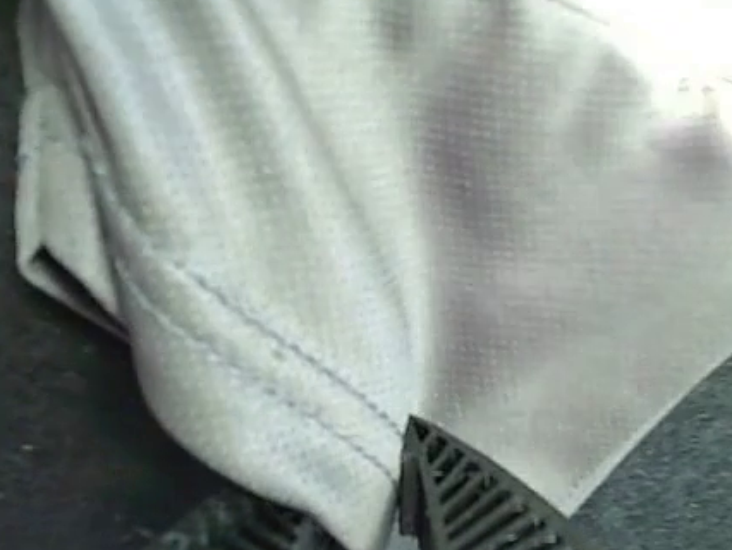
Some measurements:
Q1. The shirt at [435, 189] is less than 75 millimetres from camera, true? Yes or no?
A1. No

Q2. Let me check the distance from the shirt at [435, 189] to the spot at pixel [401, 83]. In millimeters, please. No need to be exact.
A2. 17 millimetres

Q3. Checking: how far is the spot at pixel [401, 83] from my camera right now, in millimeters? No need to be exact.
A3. 114 millimetres

